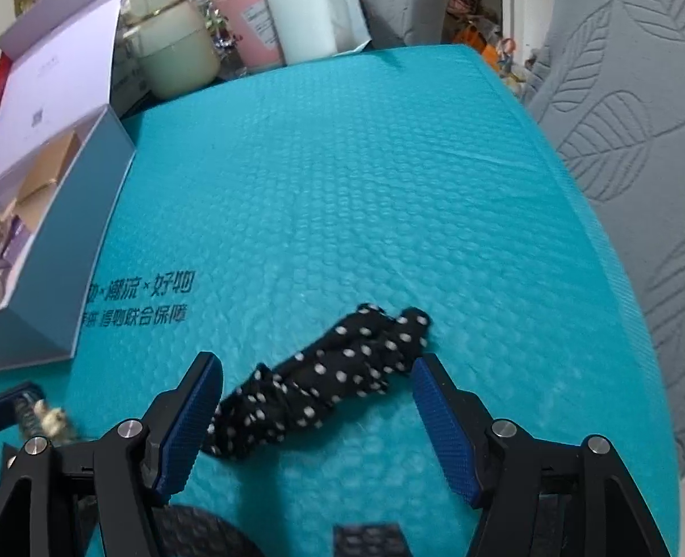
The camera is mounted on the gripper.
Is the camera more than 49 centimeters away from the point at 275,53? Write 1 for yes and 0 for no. 0
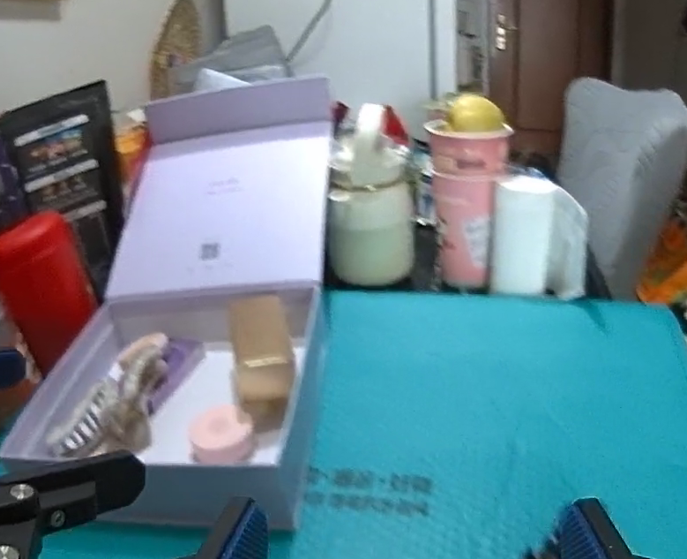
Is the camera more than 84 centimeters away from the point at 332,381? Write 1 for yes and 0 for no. 0
